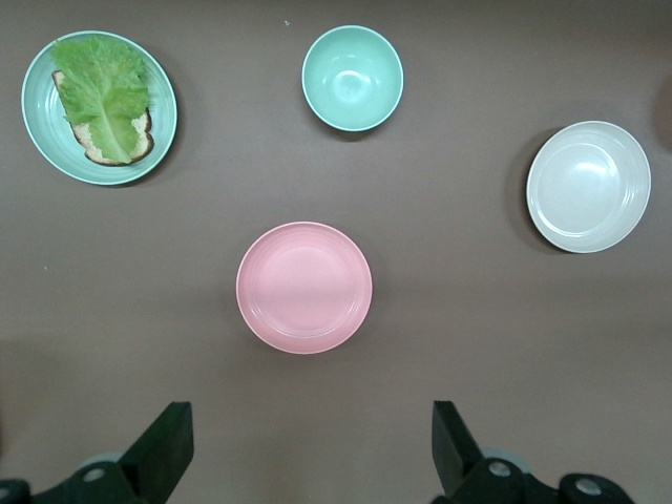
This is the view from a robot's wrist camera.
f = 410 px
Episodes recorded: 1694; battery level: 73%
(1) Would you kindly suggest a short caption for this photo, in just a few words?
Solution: Colourful dishes on a plain surface
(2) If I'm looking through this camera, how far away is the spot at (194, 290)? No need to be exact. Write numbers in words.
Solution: sixty-one centimetres
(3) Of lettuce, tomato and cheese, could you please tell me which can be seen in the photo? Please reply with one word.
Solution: Lettuce
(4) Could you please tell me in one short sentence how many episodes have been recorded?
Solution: 1694 episodes have been recorded.
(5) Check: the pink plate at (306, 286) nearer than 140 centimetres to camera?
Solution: yes
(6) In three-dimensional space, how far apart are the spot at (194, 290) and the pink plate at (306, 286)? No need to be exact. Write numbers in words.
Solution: seventeen centimetres
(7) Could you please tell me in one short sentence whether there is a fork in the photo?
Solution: No, there is no fork in view.
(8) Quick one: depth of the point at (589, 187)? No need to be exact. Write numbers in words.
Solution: sixty-two centimetres
